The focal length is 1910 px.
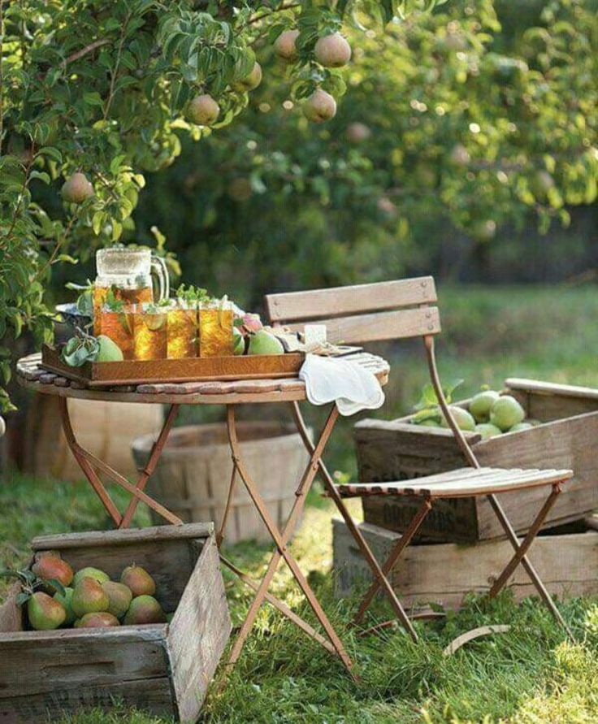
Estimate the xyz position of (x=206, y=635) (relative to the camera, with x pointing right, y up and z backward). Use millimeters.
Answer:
(-222, -657, -4597)

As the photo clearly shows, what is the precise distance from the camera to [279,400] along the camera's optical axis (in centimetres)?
456

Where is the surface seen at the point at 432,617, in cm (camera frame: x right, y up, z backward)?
(39, -75, -563)

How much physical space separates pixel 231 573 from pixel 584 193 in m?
3.91

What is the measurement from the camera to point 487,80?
9800 millimetres

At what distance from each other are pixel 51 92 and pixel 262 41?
90 centimetres

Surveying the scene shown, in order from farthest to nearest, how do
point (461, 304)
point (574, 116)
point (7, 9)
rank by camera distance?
point (461, 304) → point (574, 116) → point (7, 9)

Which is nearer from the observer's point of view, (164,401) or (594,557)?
(164,401)

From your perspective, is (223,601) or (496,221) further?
(496,221)

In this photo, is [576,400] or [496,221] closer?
[576,400]

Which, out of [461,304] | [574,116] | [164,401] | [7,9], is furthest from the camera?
[461,304]

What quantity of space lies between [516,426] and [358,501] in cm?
251

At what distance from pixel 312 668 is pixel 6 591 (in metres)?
1.21

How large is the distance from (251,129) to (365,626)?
4.36 m

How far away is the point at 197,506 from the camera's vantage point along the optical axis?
746 cm

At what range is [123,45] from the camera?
5.36 meters

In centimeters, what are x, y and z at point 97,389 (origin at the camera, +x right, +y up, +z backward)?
(-49, -7, -462)

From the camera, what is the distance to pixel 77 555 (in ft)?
16.3

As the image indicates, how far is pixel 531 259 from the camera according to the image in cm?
2228

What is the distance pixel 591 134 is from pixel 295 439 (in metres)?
3.12

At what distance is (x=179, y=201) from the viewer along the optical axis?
955 cm

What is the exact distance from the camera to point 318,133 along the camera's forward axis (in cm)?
958

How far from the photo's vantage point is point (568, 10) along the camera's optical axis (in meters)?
10.6
